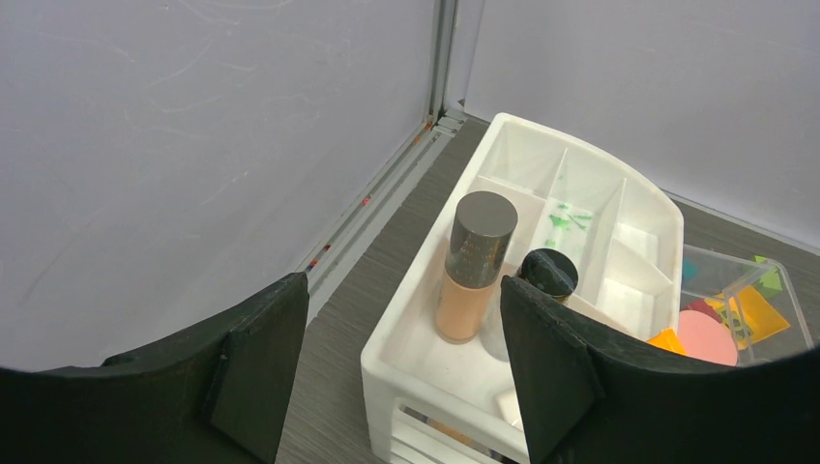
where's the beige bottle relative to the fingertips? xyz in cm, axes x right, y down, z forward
(3.8, -2.4, 4.9)
